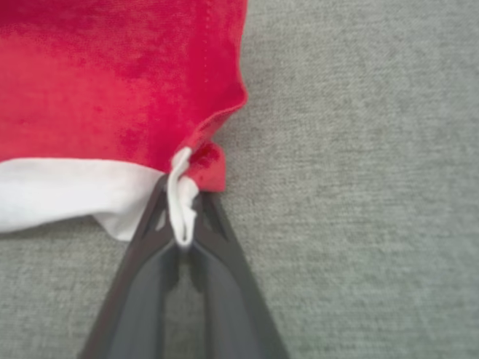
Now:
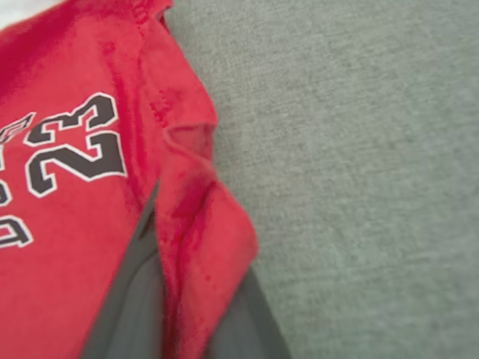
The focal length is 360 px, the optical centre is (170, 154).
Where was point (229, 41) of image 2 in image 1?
out of view
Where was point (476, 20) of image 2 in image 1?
out of view
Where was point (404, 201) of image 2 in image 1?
out of view
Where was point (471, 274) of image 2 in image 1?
[372, 12]
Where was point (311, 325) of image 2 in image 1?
[267, 29]
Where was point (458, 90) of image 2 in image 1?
out of view
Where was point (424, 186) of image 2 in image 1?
out of view
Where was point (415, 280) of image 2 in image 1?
[337, 13]
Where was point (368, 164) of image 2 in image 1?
out of view
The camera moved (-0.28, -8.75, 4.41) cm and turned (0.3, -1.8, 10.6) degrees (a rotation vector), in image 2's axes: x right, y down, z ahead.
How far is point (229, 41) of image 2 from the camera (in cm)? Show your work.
Same point in image 1: out of view, so can't triangulate
Estimated depth ≈ 14.3 cm
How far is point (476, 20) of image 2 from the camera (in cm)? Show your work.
Same point in image 1: out of view, so can't triangulate
Estimated depth ≈ 11.5 cm
